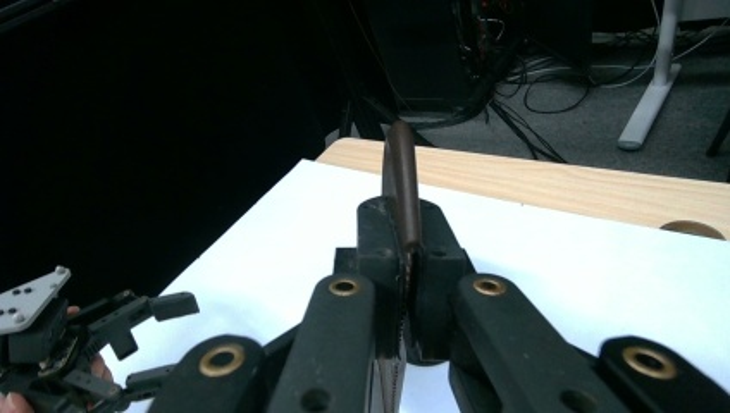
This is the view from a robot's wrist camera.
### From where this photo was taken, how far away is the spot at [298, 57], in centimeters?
153.6 cm

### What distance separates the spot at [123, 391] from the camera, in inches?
10.7 in

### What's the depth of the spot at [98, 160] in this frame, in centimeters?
104.5 cm

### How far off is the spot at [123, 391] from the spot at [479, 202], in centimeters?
38.6 cm

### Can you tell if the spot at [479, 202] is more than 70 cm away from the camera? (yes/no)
no

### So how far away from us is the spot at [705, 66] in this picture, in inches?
55.2 in

